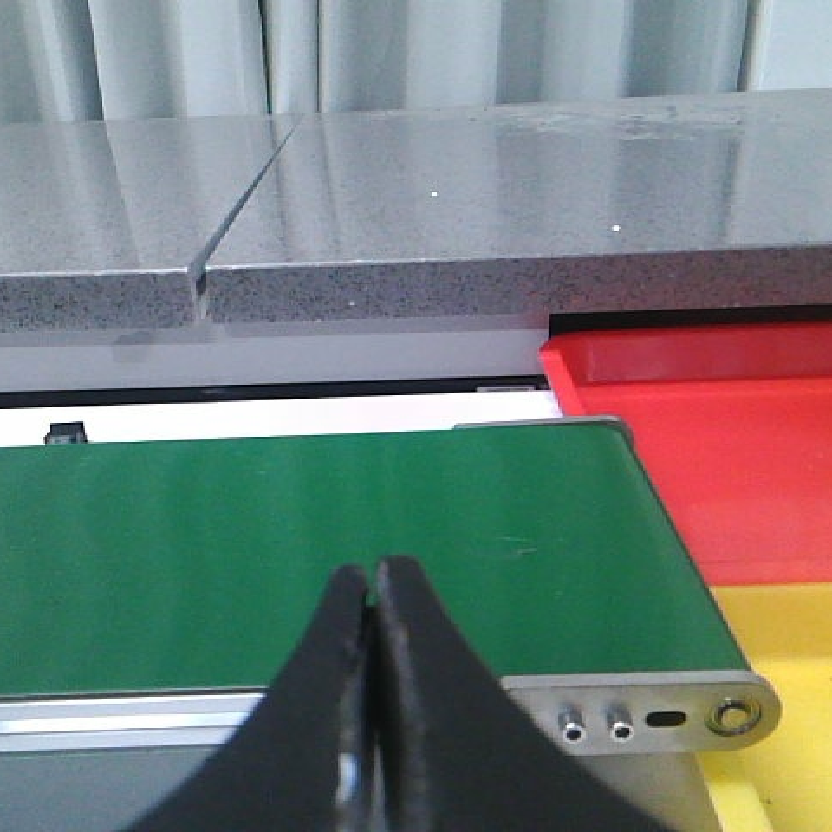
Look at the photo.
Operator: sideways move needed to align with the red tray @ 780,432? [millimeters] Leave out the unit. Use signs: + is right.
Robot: 235
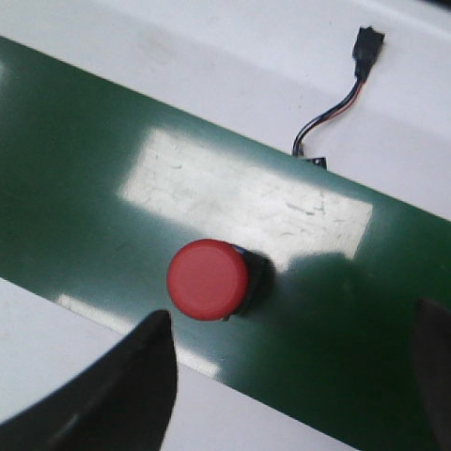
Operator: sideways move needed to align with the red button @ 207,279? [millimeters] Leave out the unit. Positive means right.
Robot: -35
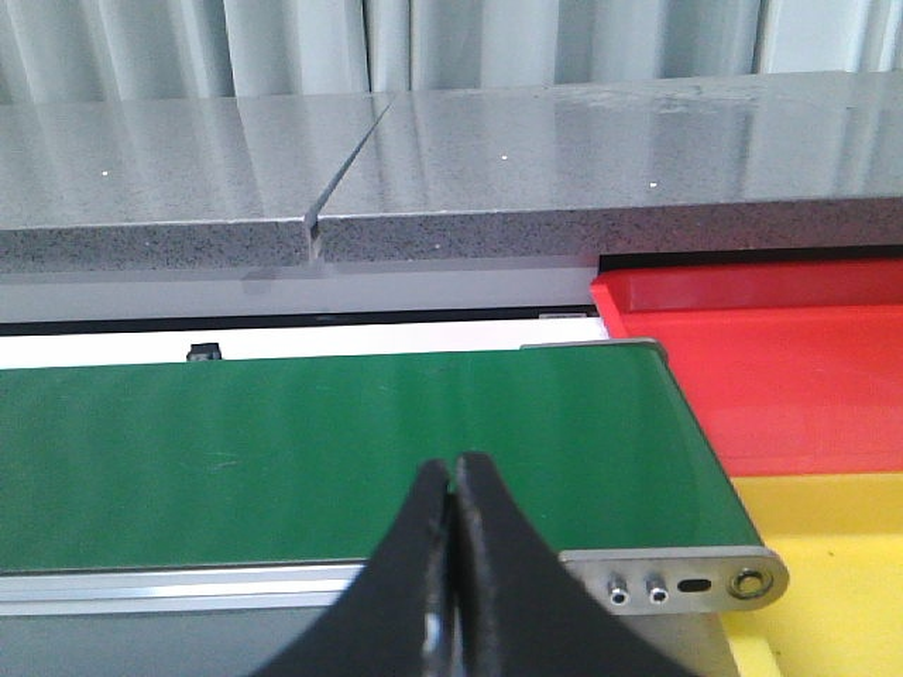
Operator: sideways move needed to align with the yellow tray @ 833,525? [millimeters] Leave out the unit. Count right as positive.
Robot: 181
